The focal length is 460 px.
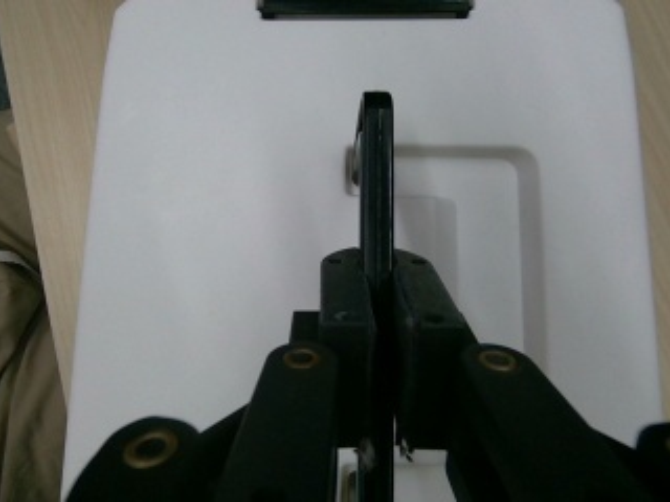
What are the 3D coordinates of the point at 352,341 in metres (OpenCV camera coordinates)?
(0.003, 0.014, 0.073)

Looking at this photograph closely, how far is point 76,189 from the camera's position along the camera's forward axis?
344 millimetres

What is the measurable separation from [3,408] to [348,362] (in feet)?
1.442

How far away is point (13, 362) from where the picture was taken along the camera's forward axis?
397mm

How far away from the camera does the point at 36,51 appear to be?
14.38 inches

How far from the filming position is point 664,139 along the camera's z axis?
15.43 inches

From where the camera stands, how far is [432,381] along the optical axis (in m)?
0.073

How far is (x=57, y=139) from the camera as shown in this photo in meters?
0.351

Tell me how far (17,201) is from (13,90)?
0.115m

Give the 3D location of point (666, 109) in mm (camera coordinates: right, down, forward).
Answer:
(288, -123, 398)

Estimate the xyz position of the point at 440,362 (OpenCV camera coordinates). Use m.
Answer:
(0.017, 0.018, 0.072)

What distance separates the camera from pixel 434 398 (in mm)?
73

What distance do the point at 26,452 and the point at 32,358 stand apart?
3.13 inches

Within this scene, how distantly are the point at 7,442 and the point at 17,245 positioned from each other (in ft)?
0.581

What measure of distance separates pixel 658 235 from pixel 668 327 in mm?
74

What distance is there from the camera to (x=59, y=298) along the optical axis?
1.074 feet

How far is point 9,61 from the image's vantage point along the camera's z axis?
0.362 meters
